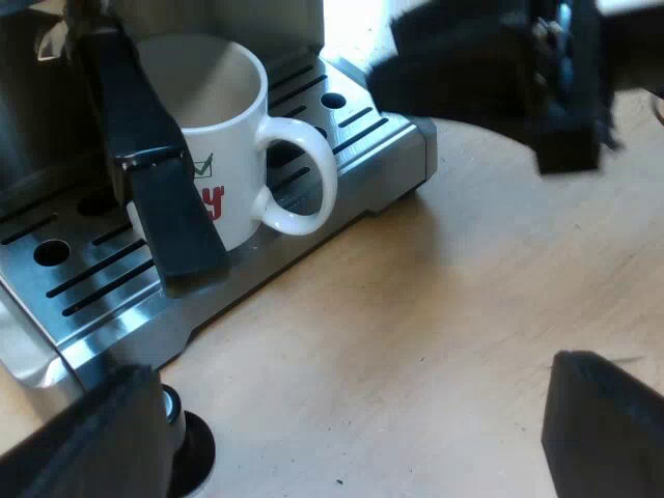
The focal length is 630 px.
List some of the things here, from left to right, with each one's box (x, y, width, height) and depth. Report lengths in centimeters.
1. silver espresso machine: [0, 0, 437, 418], 33.6 cm
2. black portafilter handle: [66, 15, 162, 282], 20.9 cm
3. white mug: [138, 34, 199, 216], 33.8 cm
4. black coffee tamper: [162, 385, 54, 113], 33.7 cm

